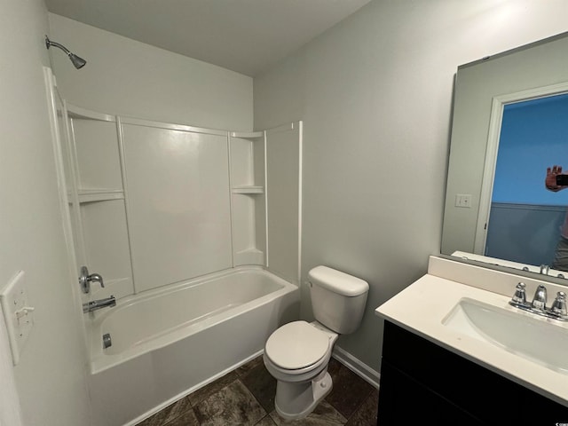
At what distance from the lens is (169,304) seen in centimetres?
207

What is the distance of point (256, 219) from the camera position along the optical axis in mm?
2553

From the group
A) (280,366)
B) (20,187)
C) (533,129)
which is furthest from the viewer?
(280,366)

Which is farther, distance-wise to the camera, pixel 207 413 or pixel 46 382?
pixel 207 413

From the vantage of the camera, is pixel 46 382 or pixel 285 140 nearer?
pixel 46 382

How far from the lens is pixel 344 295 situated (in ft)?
4.91

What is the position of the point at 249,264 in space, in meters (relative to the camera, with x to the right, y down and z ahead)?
(-0.37, 0.55, 2.57)

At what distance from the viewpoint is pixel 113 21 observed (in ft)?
5.13

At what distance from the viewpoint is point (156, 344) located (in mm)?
1416

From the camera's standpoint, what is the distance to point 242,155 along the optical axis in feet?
8.01

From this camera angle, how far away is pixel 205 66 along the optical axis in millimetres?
2117

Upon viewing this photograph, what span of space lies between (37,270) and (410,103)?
166 centimetres

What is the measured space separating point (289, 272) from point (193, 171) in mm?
1264

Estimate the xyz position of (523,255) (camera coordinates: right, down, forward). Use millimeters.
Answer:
(1036, 183, 1032)

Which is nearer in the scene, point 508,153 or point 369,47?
point 508,153

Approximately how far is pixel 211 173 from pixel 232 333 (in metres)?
1.38

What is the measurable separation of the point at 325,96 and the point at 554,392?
174 centimetres

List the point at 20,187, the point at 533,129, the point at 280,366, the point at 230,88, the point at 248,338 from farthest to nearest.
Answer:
the point at 230,88 > the point at 248,338 > the point at 280,366 > the point at 533,129 > the point at 20,187

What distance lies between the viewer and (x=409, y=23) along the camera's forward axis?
1258 millimetres

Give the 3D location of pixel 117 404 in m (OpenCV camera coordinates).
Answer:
(-0.91, 1.04, 1.30)

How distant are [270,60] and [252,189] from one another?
1147 mm

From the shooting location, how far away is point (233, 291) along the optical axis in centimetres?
243

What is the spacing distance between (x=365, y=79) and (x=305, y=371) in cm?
172
